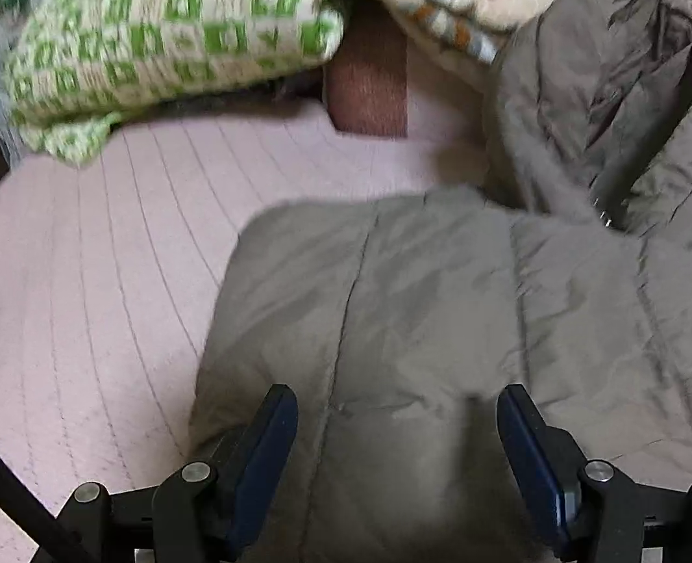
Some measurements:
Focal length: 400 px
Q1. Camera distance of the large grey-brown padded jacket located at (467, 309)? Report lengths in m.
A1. 0.149 metres

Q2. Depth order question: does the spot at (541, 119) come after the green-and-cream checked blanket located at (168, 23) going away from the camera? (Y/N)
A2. N

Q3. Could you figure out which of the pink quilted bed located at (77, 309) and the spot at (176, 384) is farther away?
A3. The pink quilted bed located at (77, 309)

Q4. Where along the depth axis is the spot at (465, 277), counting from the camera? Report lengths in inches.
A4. 6.3 inches

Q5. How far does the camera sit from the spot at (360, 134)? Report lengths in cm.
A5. 44.1 centimetres

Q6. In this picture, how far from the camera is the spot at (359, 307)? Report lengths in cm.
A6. 15.6 centimetres

